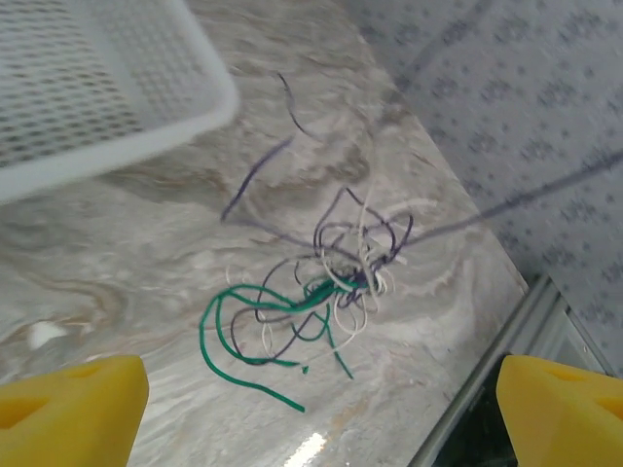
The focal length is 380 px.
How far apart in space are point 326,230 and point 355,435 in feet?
0.713

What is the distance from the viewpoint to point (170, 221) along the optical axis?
357 mm

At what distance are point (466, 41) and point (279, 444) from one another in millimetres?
624

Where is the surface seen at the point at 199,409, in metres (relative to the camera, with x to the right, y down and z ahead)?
(-0.096, 0.143, 0.310)

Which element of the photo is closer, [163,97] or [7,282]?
[7,282]

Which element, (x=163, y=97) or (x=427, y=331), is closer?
(x=163, y=97)

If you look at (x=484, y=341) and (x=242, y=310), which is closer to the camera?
(x=242, y=310)

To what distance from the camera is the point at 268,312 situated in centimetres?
37.2

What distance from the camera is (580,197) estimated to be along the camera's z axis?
22.99 inches

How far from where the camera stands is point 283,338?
371 millimetres

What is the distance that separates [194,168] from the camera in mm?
389

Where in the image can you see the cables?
(331, 287)

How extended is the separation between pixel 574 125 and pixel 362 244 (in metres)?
0.374

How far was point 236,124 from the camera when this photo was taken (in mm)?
438

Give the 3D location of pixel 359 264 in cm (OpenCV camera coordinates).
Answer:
(5.1, 3.6, 45.4)

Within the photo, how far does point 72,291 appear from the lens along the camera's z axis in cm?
29.5

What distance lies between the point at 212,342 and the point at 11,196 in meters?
0.189

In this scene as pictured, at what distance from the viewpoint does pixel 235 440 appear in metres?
0.315
